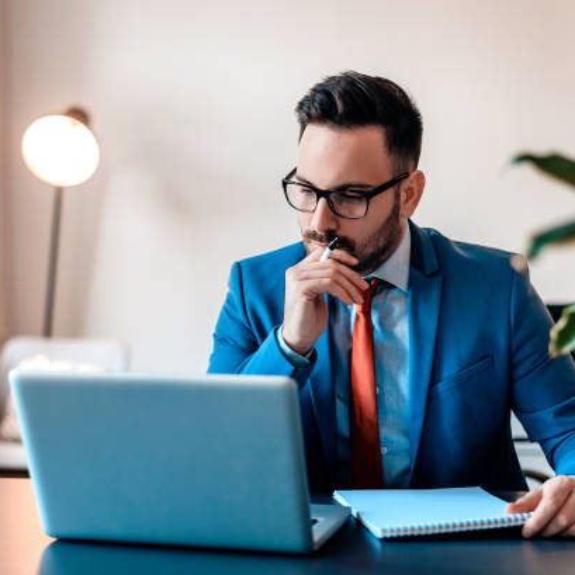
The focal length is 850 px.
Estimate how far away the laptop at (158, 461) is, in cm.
99.7
